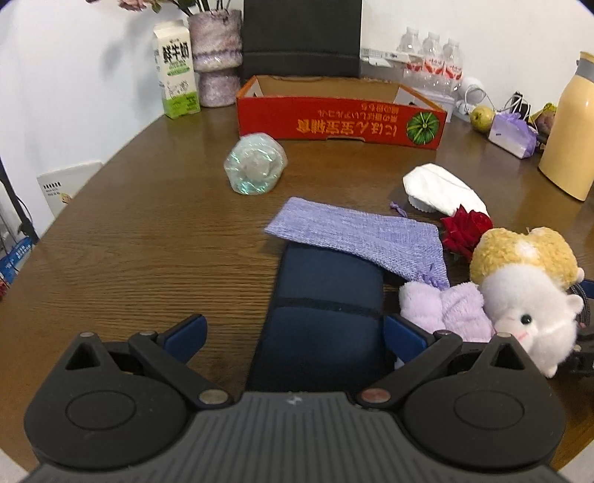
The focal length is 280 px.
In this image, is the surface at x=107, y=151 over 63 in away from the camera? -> no
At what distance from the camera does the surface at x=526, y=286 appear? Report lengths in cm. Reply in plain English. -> From the lens, the surface at x=526, y=286 is about 11.6 cm away.
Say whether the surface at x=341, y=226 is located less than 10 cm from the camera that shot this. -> no
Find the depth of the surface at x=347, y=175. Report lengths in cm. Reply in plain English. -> The estimated depth of the surface at x=347, y=175 from the camera is 32.1 cm.
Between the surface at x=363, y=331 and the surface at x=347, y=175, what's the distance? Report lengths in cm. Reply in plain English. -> The vector from the surface at x=363, y=331 to the surface at x=347, y=175 has a length of 22.3 cm.
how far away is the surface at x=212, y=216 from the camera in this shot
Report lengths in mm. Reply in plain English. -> The camera sees the surface at x=212, y=216 at a depth of 263 mm.
